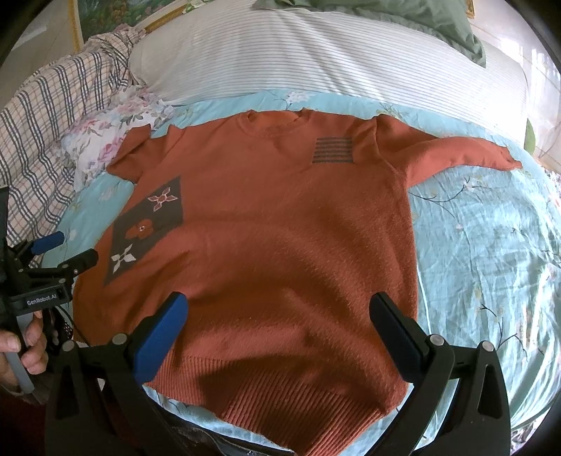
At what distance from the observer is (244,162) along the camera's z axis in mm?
373

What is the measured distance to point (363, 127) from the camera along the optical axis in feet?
1.167

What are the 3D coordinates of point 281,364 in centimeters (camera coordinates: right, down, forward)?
(0.2, 10.5, 14.6)

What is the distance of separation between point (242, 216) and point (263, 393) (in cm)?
21.3

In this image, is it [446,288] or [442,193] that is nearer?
[446,288]

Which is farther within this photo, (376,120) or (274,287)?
(376,120)

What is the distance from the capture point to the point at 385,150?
0.991 feet

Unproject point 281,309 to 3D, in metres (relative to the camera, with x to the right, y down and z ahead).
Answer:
(0.001, 0.066, 0.171)

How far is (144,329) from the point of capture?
6.9cm

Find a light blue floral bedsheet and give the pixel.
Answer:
(491, 245)

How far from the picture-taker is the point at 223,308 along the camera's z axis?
0.613 feet

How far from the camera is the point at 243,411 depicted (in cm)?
12.4

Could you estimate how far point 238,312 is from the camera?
0.580ft

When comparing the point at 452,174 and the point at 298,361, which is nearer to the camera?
the point at 298,361

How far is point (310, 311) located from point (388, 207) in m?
0.153

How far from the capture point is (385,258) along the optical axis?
18.6cm

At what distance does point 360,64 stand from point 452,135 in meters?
0.288

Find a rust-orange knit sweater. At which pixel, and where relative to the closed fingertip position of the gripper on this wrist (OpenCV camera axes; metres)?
(280, 228), offset (0.001, -0.039, 0.129)

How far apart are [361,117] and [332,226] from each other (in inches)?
12.57
